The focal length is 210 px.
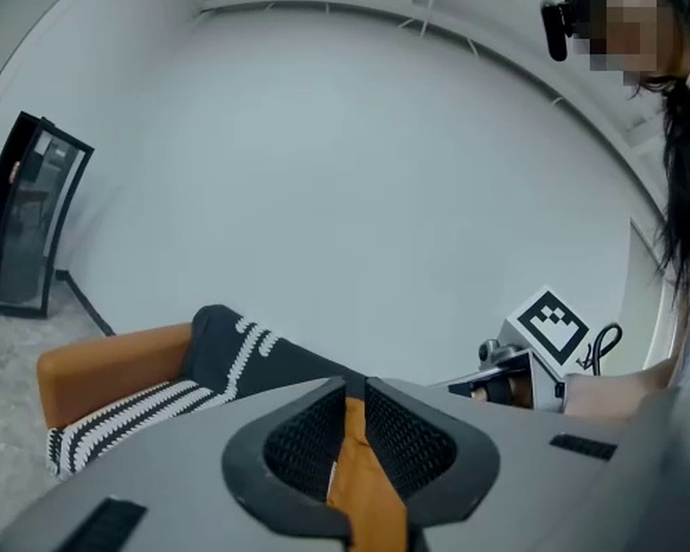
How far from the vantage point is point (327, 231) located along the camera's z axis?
2.752 feet

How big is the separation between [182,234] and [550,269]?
5.912ft

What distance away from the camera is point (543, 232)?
0.77m

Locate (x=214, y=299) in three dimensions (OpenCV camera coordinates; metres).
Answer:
(-0.573, 0.105, 0.849)

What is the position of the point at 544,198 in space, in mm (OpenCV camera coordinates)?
(1024, -403, 781)

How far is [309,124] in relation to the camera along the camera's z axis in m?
0.88

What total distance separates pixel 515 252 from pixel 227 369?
1302mm

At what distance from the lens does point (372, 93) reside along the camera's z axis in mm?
864

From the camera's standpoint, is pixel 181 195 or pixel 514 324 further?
pixel 181 195

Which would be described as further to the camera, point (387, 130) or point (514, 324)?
point (387, 130)

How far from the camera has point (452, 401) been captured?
0.07 m

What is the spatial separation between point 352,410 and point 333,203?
79.3cm

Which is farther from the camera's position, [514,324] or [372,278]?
[372,278]

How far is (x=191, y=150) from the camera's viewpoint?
0.92 m

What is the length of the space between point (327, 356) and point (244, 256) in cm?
54.6

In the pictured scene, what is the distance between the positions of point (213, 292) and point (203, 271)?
0.364 ft

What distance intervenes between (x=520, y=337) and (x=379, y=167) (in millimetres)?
877

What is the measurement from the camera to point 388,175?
833mm

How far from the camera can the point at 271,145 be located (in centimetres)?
88.5

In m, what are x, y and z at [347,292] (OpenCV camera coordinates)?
(0.008, 0.066, 0.817)

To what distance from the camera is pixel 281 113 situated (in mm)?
900
